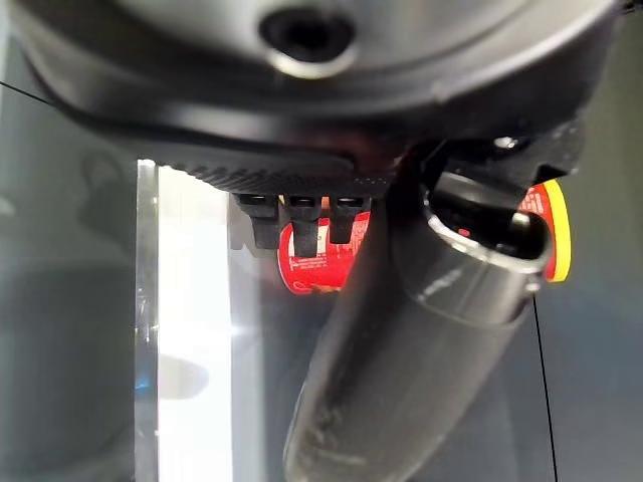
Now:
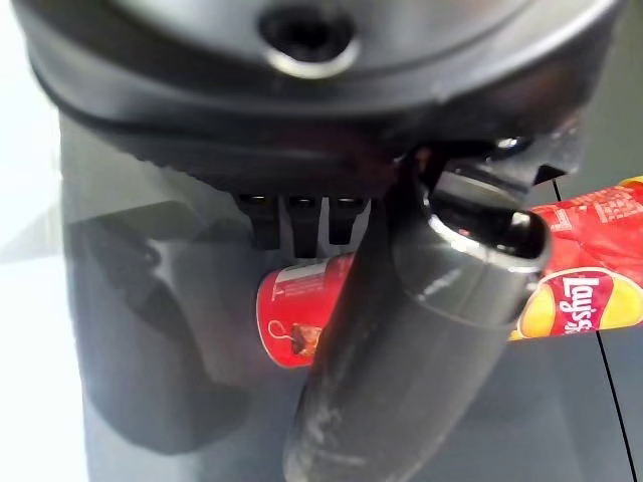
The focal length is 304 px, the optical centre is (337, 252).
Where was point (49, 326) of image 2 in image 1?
[197, 304]
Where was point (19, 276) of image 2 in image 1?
[185, 274]
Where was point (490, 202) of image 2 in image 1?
on the gripper
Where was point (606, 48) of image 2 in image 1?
on the gripper
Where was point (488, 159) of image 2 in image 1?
on the gripper
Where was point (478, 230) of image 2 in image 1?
on the gripper
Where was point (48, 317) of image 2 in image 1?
[197, 299]
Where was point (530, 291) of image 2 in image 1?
on the gripper
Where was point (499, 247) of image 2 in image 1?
on the gripper
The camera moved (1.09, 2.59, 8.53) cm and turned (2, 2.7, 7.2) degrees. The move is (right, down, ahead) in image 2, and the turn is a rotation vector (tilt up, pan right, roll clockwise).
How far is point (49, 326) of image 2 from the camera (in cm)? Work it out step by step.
Same point in image 1: (197, 304)
Lens distortion: small
Without the rotation = (197, 304) rotated by (-2, -2.7, -7.2) degrees = (187, 335)
Shift in x = 187 - 49 = 138 px
Pixels from centre = 187 - 337 = -150 px
Depth = (focal length * move right - pixels from centre * move ahead) / shift = (304 * 1.09 - (-150) * 8.53) / 138 = (331.36 - (-1279.5)) / 138 = 1610.86 / 138 = 11.7 cm
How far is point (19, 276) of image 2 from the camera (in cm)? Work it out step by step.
Same point in image 1: (185, 274)
Lens distortion: small
Without the rotation = (185, 274) rotated by (-2, -2.7, -7.2) degrees = (171, 306)
Shift in x = 171 - 19 = 152 px
Pixels from centre = 171 - 337 = -166 px
Depth = (focal length * move right - pixels from centre * move ahead) / shift = (304 * 1.09 - (-166) * 8.53) / 152 = (331.36 - (-1415.98)) / 152 = 1747.34 / 152 = 11.5 cm
